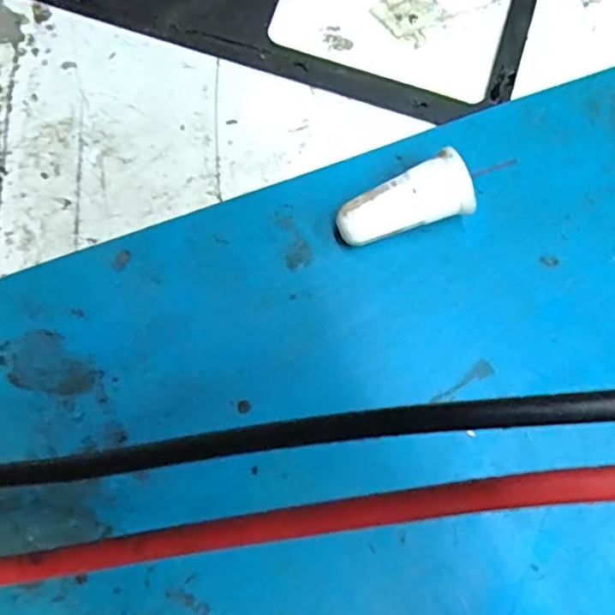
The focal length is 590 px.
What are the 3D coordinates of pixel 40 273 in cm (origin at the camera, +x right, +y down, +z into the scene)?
(-4.6, -0.6, 10.1)

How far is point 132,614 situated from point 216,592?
0.013 m

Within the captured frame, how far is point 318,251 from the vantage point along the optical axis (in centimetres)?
10.4

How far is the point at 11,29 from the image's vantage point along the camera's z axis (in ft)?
0.359

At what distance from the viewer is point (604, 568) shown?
0.096 meters

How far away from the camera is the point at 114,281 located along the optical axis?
10.2 cm

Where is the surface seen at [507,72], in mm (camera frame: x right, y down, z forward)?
(39, -45, 114)

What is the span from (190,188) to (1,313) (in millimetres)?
39

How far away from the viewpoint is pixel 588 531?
0.319 ft

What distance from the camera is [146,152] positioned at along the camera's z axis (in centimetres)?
10.7

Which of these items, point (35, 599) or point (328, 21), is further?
point (328, 21)

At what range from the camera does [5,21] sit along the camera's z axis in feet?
0.361

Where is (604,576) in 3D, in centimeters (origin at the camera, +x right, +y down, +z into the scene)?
(4.8, 4.4, 9.6)

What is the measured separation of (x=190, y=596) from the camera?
92 mm

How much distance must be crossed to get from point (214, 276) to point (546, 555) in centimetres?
7.2

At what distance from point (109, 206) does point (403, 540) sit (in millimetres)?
76

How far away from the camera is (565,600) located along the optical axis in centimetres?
9.5

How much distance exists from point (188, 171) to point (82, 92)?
1.00 inches
